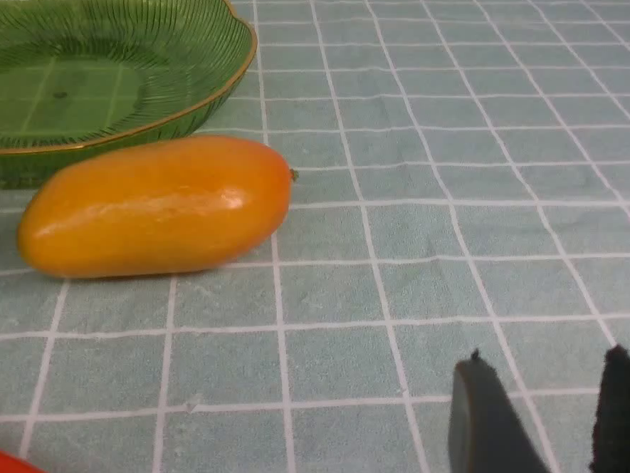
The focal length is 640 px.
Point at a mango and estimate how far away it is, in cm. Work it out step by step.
Location: (164, 206)
Edge pixels: (20, 218), (290, 195)
Apparent size = √((290 − 20)² + (218 − 195)²) = 271 px
Actual size ≈ 11.4 cm
Distance from the camera = focal length × actual size ÷ apparent size = 640 × 11.4 ÷ 271 = 26.9 cm
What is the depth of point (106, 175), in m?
0.27
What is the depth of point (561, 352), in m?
0.27
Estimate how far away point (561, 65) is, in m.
0.47
